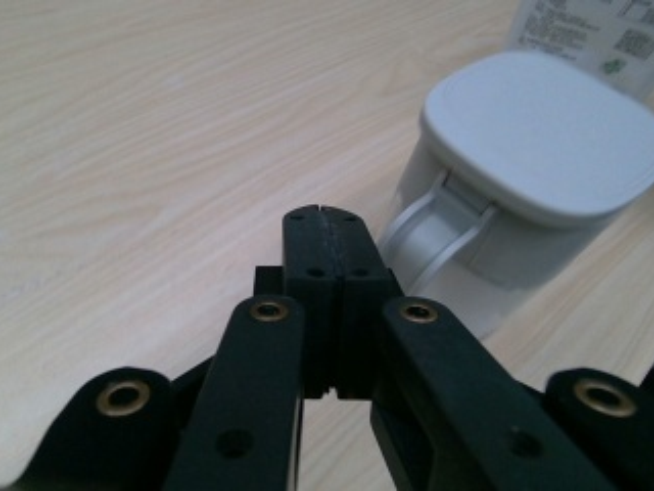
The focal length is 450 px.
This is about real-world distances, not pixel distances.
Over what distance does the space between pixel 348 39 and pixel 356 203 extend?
19.9 cm

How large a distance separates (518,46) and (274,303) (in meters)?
0.33

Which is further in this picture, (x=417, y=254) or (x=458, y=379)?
(x=417, y=254)

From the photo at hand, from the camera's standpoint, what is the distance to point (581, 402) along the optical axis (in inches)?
2.42

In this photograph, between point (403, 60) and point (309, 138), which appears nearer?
point (309, 138)

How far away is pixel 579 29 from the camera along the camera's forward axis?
30.5 cm

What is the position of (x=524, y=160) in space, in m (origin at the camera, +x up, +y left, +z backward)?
(0.027, -0.063, -0.147)

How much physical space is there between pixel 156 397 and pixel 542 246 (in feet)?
0.45

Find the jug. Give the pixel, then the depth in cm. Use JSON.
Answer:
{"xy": [532, 174], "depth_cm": 14.4}

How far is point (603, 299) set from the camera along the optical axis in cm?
26.8

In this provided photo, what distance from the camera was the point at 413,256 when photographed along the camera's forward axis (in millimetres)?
158

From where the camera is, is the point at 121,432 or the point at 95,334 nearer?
the point at 121,432

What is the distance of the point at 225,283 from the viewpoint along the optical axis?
23.0 centimetres

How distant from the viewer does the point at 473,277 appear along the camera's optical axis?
176 mm

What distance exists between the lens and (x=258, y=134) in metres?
0.30

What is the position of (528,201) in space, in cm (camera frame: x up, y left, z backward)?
(1.3, -6.0, -13.9)

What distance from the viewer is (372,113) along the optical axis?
0.34 m

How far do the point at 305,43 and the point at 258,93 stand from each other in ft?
0.29
